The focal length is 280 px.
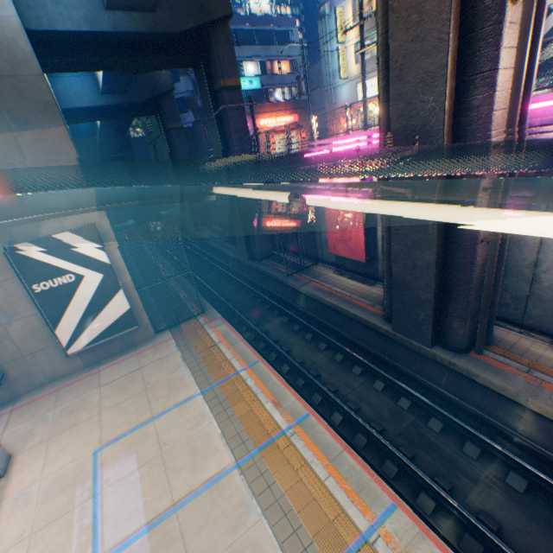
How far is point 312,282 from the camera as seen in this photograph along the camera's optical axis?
612 inches

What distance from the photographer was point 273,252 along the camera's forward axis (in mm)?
21406

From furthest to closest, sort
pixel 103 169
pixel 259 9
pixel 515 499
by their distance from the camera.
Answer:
pixel 103 169, pixel 259 9, pixel 515 499

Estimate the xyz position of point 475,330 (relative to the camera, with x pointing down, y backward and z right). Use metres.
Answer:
(1.78, -9.10, 6.56)

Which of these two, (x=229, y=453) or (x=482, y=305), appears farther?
(x=482, y=305)

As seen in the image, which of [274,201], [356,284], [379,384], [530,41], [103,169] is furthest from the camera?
[103,169]

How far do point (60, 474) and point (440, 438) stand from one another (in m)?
10.7

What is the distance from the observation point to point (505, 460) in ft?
22.9

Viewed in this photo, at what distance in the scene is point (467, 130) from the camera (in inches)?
262

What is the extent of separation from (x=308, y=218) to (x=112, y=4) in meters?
13.2

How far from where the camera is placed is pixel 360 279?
14852 millimetres

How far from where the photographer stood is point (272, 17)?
3356cm

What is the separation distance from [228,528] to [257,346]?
25.1 feet

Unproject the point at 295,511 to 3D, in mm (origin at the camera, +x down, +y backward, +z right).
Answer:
(4991, -5883, 414)

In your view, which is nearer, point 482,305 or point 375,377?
point 482,305

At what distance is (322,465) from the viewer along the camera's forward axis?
6.63 meters

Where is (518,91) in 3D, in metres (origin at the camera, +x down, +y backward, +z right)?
(-4.00, -5.96, 5.21)

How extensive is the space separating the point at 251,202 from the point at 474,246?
7.21 m

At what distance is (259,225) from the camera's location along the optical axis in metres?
19.5

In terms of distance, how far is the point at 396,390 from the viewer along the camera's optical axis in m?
9.59

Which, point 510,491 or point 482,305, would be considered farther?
point 482,305

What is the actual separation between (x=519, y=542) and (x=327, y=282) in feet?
36.4

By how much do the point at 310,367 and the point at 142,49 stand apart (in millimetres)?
17727
